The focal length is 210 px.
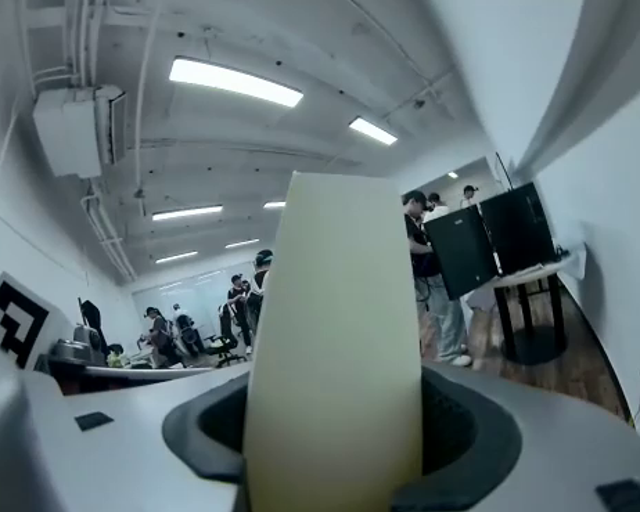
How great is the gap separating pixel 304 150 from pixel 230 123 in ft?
5.152

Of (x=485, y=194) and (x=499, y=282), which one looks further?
(x=485, y=194)

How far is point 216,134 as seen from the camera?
102.15 inches

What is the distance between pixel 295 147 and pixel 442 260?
135.40 inches

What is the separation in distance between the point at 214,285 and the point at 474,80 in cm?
666.8

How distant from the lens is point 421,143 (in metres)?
3.811

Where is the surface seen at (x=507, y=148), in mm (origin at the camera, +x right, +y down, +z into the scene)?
(2067, -1220, 1646)

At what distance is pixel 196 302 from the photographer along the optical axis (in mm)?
5311

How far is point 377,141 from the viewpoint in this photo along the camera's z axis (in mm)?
4090

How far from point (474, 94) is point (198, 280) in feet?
22.971

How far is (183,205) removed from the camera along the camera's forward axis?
433.6 cm

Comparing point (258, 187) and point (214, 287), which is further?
point (214, 287)

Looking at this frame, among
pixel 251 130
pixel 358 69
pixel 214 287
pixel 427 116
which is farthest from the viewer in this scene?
pixel 214 287

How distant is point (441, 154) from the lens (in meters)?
3.598

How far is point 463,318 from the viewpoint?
1463 mm

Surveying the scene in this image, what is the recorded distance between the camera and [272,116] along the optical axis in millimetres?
2649

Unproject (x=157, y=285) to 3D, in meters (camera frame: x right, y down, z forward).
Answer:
(-4.514, 0.813, 5.061)
